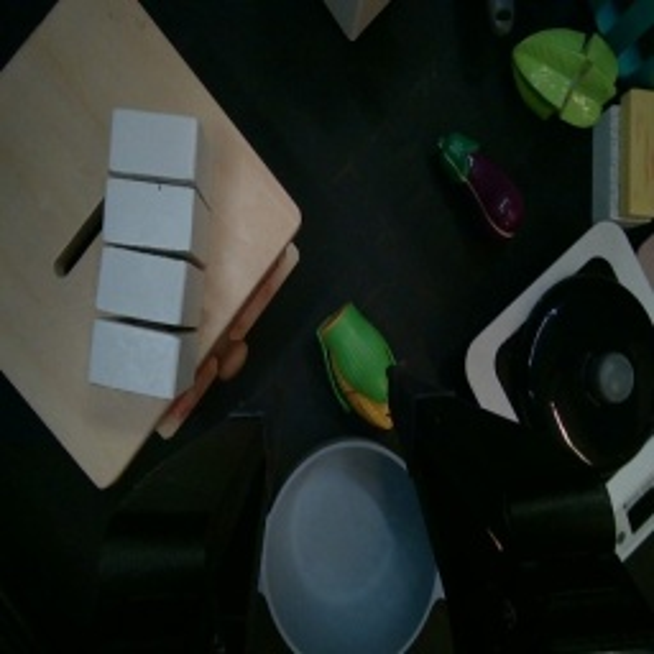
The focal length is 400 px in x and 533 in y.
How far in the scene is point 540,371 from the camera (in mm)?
281

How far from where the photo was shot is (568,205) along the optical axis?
1.086ft

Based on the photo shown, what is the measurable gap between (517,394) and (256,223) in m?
0.212

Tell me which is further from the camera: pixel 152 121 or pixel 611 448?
pixel 611 448

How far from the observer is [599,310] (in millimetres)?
281

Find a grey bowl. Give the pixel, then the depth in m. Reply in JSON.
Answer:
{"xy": [353, 540], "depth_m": 0.309}

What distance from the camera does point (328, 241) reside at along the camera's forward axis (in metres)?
0.319

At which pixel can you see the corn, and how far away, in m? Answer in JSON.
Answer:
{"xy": [356, 366], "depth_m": 0.281}

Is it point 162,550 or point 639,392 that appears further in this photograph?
point 639,392

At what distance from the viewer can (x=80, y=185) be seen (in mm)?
199

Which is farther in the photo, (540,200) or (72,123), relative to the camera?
(540,200)

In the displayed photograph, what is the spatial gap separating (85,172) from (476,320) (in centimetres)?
27.8

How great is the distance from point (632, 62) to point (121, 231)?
38.5 centimetres

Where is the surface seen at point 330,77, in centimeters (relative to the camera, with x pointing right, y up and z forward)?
(0.2, 15.2, 32.0)

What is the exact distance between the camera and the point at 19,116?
0.198 meters

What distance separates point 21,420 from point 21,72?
203 millimetres

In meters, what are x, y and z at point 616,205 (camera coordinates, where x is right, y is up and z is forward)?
(0.229, 0.074, 0.315)

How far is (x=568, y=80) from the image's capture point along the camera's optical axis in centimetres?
30.2

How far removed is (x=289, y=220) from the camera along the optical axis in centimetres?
20.8
